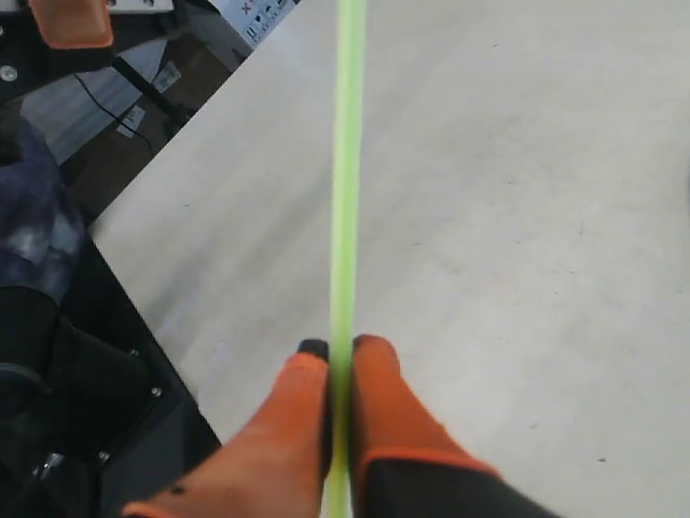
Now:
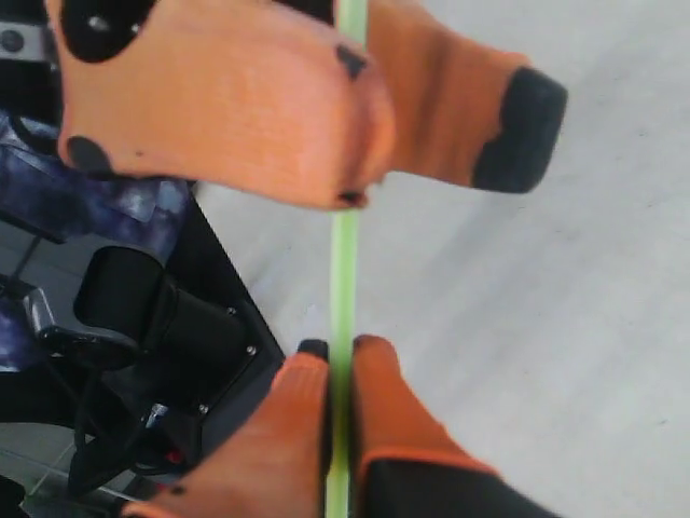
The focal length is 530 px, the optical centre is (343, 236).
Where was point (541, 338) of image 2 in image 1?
[437, 360]
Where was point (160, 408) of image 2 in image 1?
[55, 458]
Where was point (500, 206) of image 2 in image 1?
[399, 243]
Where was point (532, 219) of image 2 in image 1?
[426, 255]
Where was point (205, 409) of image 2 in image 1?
[105, 456]
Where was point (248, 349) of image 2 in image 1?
[153, 390]
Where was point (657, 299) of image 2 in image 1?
[530, 321]
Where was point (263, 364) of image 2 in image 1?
[169, 405]
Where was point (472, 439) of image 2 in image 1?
hidden
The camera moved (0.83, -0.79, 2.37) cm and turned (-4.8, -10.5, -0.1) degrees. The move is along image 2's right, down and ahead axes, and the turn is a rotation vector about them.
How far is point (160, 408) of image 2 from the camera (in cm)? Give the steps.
Match in image 1: (55, 458)
Lens distortion: small
Corrected for the turn = (55, 458) rotated by (4.8, 10.5, 0.1) degrees = (177, 393)
Disparity in x = 177 - 160 = 17 px
Pixels from centre = 177 - 343 = -166 px
Depth = (focal length * move right - pixels from centre * move ahead) / disparity = (530 * 0.83 - (-166) * 2.37) / 17 = (439.9 - (-393.42)) / 17 = 833.32 / 17 = 49.0 cm
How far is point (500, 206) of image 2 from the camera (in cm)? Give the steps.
Match in image 1: (399, 243)
Lens distortion: small
Corrected for the turn = (399, 243) rotated by (4.8, 10.5, 0.1) degrees = (501, 198)
Disparity in y = 198 - 206 = -8 px, too small to triangulate
Estimated depth: about 42.5 cm
